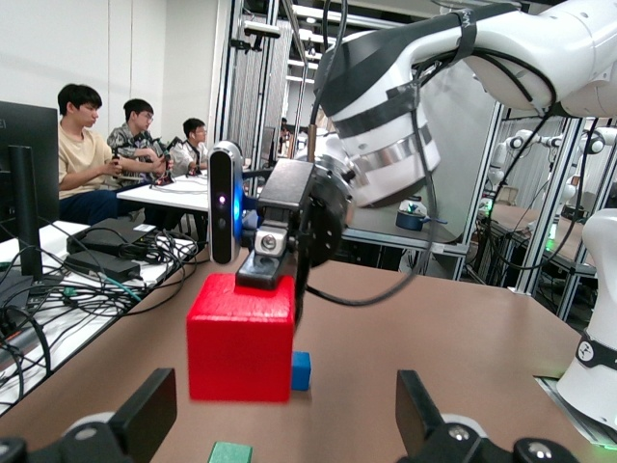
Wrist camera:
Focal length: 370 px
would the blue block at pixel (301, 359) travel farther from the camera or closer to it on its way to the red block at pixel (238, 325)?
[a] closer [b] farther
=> [a]
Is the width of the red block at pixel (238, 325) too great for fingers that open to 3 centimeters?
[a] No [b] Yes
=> [b]
